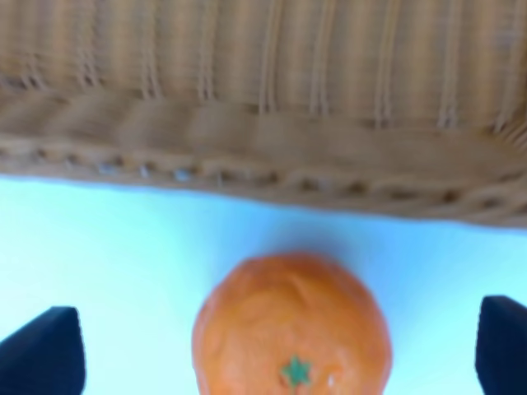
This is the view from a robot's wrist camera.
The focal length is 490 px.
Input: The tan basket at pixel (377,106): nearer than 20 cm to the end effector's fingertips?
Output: Yes
